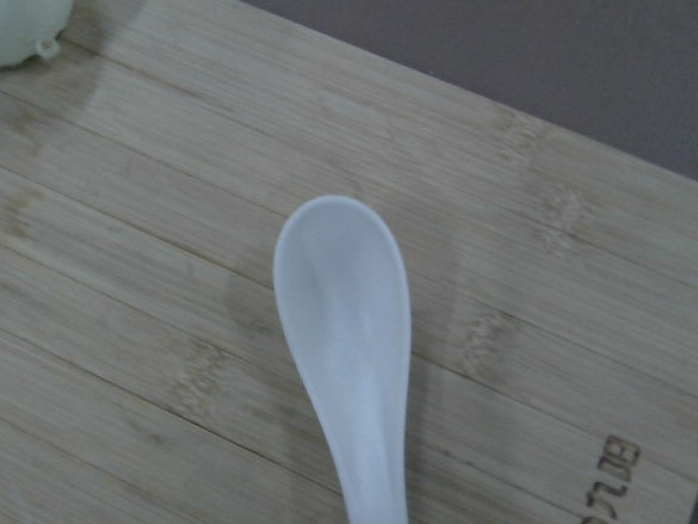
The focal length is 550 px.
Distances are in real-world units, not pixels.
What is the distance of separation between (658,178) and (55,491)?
0.669ft

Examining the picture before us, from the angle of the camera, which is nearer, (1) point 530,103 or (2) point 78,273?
(2) point 78,273

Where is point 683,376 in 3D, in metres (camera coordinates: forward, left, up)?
(0.163, -0.098, -0.034)

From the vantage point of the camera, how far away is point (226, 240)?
172mm

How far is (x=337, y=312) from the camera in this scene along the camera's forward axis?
0.519ft

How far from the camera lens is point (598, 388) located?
162mm

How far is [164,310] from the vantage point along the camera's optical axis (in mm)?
167

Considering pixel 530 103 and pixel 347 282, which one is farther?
pixel 530 103

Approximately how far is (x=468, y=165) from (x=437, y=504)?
10.2 cm

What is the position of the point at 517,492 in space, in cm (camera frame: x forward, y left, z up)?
(15.6, -4.7, -6.5)

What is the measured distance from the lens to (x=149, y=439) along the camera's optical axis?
0.521 feet

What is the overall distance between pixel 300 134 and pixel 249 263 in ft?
0.15

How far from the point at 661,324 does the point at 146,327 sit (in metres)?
0.15

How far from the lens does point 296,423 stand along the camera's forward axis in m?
0.16

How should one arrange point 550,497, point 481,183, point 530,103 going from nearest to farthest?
point 550,497, point 481,183, point 530,103

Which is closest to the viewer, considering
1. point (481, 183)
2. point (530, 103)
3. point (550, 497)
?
point (550, 497)

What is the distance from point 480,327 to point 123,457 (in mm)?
110

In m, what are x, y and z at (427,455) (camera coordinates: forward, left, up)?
(0.158, -0.023, -0.055)

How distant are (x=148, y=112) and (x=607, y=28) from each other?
16.4 centimetres

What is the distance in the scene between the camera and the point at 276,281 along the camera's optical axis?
159 mm

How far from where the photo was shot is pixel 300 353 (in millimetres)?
155

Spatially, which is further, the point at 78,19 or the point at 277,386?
the point at 78,19

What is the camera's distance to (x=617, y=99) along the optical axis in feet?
0.65
